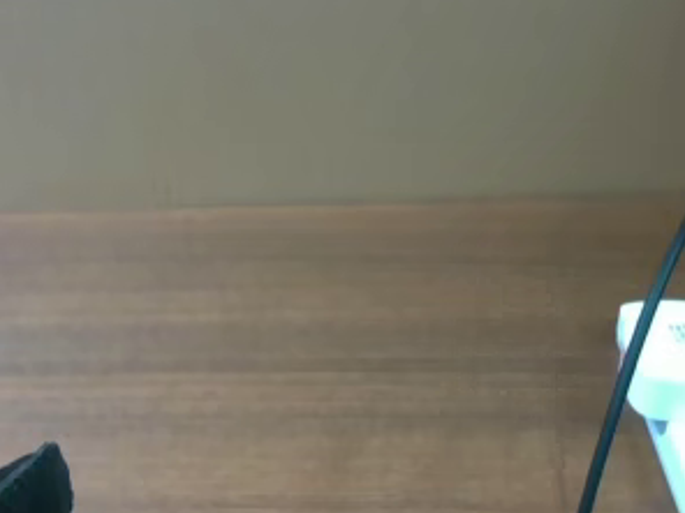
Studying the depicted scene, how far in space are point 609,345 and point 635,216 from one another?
0.18 meters

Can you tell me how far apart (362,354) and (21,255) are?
297 mm

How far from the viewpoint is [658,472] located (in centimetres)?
33.2

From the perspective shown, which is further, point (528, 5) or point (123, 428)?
point (528, 5)

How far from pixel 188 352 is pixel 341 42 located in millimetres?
265

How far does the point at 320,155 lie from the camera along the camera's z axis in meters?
0.62

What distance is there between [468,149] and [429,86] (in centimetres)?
6.2

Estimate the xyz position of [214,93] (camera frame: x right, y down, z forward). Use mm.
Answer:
(-99, -129, 601)

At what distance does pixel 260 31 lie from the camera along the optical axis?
57.4 cm

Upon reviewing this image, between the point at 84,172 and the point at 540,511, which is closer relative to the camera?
the point at 540,511

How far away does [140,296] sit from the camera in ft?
1.71

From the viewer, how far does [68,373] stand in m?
0.45

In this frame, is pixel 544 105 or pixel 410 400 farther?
pixel 544 105

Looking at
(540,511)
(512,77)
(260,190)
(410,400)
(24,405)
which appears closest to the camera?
(540,511)

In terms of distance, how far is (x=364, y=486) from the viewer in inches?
13.66

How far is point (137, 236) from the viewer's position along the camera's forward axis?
1.982 feet

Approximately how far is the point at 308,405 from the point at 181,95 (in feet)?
1.01

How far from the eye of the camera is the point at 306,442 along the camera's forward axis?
376 millimetres

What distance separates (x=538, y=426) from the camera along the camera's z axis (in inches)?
14.52

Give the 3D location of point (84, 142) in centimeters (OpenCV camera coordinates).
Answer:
(-20.5, -9.3, 63.0)

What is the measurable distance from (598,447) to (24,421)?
0.29 metres

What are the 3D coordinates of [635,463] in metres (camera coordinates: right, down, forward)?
(0.136, 0.096, 0.338)

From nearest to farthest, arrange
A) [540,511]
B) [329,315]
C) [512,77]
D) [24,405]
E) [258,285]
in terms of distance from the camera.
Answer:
[540,511] < [24,405] < [329,315] < [258,285] < [512,77]
